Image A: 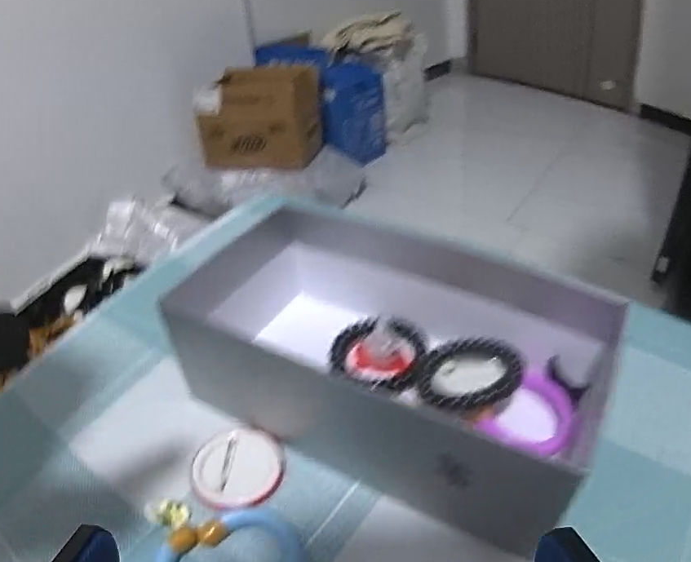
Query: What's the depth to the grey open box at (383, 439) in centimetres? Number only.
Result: 17.0
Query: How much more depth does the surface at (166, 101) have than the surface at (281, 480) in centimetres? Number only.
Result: 93.8
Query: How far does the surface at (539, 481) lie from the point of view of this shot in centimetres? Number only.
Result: 13.8
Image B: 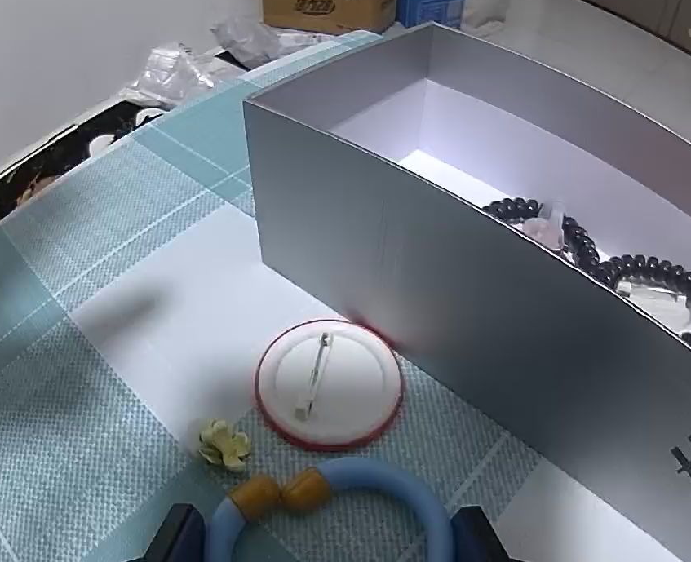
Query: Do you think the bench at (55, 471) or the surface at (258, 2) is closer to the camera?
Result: bench at (55, 471)
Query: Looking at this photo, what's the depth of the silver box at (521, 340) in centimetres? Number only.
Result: 11.0
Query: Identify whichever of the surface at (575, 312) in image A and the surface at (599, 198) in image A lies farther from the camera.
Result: surface at (599, 198) in image A
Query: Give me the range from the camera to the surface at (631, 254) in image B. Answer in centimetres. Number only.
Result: 17.3
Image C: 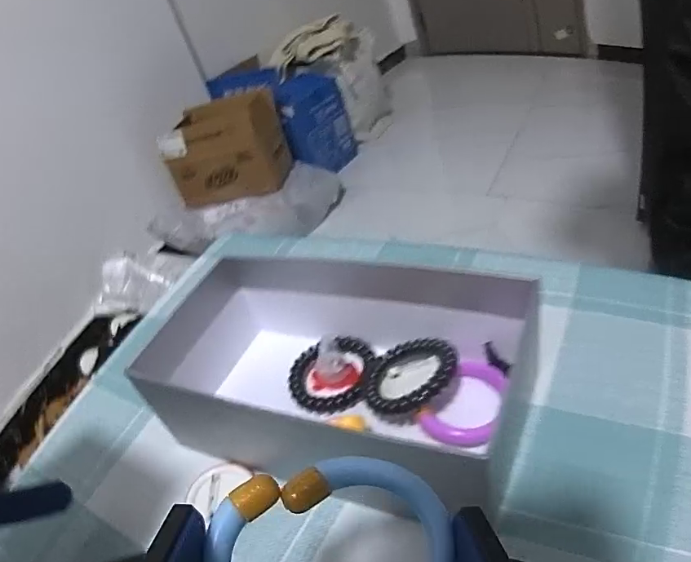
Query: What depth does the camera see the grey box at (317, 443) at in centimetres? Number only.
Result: 18.7
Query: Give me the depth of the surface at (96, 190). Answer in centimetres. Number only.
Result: 109.7
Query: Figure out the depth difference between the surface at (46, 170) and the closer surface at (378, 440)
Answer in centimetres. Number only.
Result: 80.5
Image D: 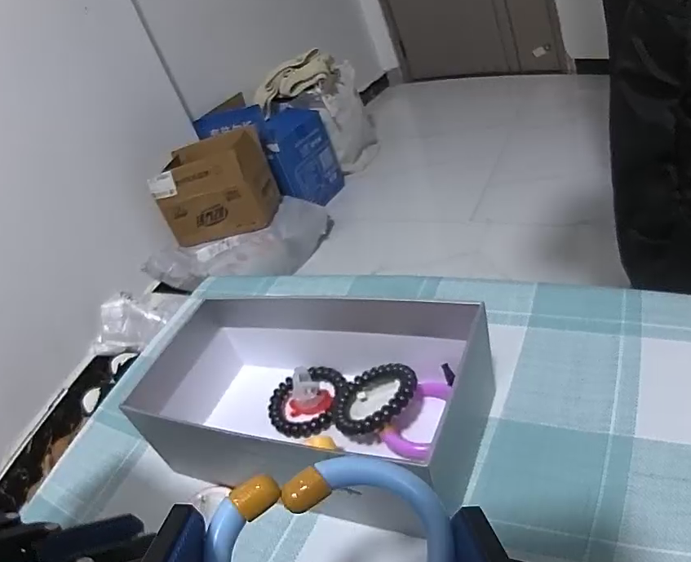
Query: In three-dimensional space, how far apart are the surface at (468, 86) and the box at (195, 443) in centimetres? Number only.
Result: 230.6
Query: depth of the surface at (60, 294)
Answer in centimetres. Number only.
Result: 105.8
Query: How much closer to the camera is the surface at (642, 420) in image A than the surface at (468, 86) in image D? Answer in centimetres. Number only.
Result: 199.1
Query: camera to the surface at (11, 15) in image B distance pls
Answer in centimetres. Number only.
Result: 67.1
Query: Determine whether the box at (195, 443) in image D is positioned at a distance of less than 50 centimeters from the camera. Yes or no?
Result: yes
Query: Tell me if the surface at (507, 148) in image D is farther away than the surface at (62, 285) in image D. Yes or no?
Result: yes
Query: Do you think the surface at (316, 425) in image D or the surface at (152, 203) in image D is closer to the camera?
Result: surface at (316, 425) in image D
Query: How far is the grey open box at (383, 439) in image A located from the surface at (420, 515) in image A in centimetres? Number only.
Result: 4.3
